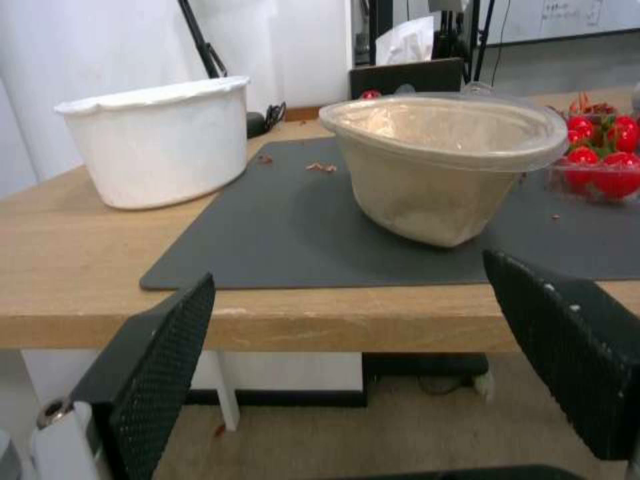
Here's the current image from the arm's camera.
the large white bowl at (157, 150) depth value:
341 mm
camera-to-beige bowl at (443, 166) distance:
183 mm
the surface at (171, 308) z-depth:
94 mm
